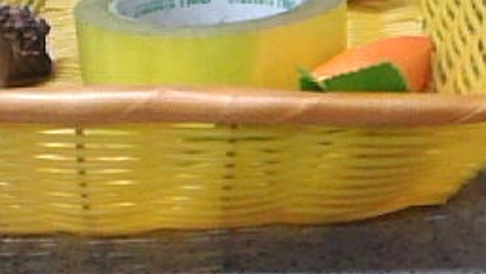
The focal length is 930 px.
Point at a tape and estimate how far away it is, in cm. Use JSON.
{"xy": [238, 27], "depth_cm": 33.9}
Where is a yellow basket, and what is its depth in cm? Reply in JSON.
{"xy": [61, 155], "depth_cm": 29.3}
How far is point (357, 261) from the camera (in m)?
0.305
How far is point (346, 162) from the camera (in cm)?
29.2
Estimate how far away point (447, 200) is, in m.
0.336
